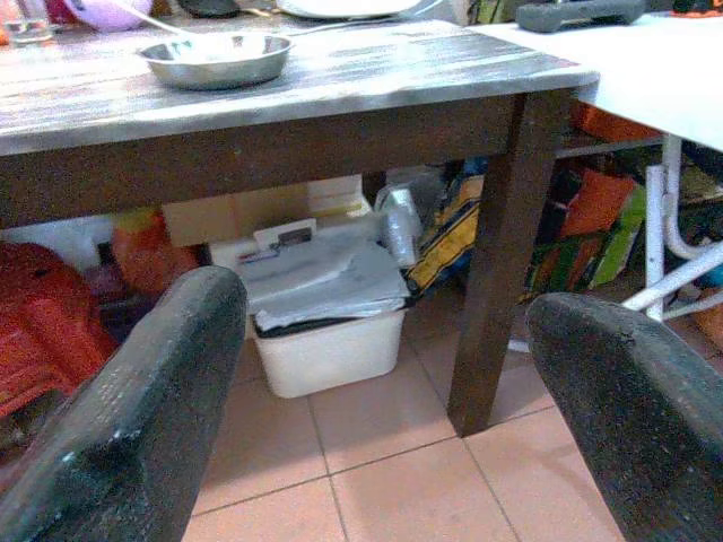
### Relative to the camera, is the point at (412, 255) farther off than the point at (472, 414)? Answer yes or no.
yes

### Distance to the point at (489, 391) exceeds distance to the point at (273, 97) by how much? [inches]
17.8 inches

### Can you tell me whether the point at (18, 52) or the point at (381, 299) is closer to the camera?
the point at (18, 52)

### From this vantage point, how far off is the point at (395, 373)? [inches]
42.1 inches

